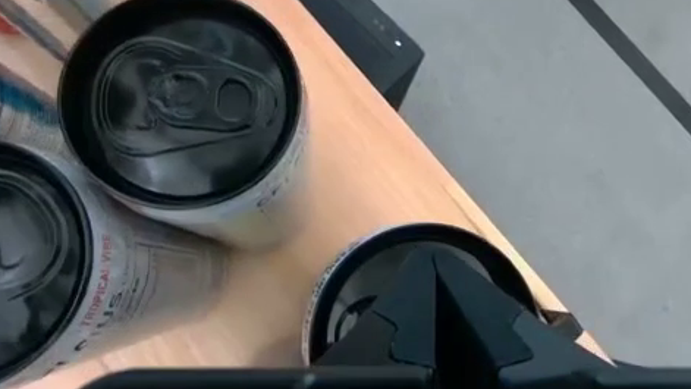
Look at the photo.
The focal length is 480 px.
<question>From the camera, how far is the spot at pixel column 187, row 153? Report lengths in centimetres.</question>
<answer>11.7cm</answer>
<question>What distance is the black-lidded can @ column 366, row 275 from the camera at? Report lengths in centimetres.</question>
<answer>11.6cm</answer>
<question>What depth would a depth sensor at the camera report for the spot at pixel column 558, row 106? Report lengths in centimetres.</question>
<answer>135.1cm</answer>
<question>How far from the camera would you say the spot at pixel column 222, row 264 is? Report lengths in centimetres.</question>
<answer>24.3cm</answer>
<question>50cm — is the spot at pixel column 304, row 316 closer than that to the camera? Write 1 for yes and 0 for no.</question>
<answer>1</answer>
